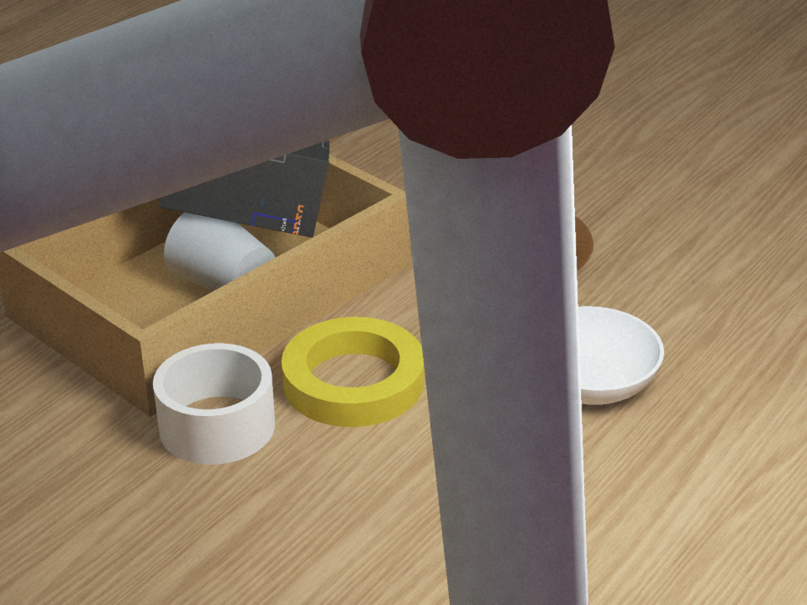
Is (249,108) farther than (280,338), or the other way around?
(280,338)

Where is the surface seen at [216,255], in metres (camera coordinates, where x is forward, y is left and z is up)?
(1.332, 0.159, 0.040)

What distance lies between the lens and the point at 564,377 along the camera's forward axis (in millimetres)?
640

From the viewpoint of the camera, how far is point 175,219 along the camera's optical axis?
145.0 cm

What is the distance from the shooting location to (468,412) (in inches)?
25.22

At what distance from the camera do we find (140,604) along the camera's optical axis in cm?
108.2

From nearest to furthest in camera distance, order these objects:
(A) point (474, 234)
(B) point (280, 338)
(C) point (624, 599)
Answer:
(A) point (474, 234) → (C) point (624, 599) → (B) point (280, 338)

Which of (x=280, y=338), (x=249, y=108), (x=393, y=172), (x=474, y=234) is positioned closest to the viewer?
(x=249, y=108)

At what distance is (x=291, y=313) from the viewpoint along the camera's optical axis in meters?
1.33

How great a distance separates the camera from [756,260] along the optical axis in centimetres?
142.4

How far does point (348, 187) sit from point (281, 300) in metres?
0.16

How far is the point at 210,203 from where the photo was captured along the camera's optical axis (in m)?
1.34

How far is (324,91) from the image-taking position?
544 millimetres

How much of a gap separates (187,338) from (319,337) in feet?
0.37

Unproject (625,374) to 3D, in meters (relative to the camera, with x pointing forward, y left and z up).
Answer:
(1.282, -0.182, -0.059)

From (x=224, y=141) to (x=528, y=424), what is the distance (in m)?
0.18

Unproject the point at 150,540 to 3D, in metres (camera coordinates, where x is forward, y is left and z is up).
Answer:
(1.133, 0.183, -0.172)

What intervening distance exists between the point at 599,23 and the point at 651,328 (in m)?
0.78

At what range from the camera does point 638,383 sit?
4.008 feet

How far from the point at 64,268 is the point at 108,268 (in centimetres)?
5.0

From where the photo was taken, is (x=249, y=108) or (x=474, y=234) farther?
(x=474, y=234)

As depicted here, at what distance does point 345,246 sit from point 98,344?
0.23m

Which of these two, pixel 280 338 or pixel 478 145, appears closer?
pixel 478 145
